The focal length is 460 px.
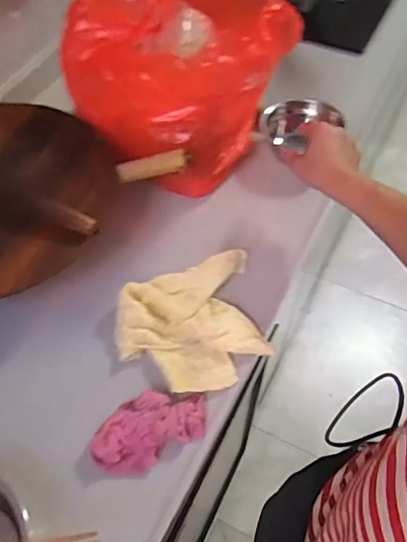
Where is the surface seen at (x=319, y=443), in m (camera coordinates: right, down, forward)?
(0.336, 0.499, 1.285)

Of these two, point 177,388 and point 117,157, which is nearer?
point 177,388

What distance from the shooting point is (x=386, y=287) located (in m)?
1.586

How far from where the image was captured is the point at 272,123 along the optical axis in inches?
31.38

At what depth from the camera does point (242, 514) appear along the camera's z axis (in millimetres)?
1176

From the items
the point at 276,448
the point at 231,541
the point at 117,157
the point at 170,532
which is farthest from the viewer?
the point at 276,448

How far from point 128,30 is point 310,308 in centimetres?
109.9

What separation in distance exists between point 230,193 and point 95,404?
0.382 metres

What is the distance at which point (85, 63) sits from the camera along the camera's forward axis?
64.2cm

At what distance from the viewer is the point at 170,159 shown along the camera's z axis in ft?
2.015

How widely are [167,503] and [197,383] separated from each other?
142 millimetres

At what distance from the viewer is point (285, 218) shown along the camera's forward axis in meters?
0.732

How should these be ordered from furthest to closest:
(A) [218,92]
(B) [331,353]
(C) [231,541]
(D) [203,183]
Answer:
(B) [331,353] > (C) [231,541] > (D) [203,183] > (A) [218,92]

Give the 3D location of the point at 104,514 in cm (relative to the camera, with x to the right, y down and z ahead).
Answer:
(-11.0, 27.3, 48.5)

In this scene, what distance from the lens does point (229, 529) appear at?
1.150 meters

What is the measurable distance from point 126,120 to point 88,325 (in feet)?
0.940

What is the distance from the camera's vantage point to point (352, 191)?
1.830 feet

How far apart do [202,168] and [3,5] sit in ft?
1.400

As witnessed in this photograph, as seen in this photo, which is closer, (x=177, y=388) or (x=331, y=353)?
(x=177, y=388)

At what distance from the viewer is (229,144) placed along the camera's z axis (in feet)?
2.320

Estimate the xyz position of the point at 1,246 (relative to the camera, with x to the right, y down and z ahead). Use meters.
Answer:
(-0.239, -0.027, 0.548)

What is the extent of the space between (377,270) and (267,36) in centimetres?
121.9

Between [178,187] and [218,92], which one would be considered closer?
[218,92]
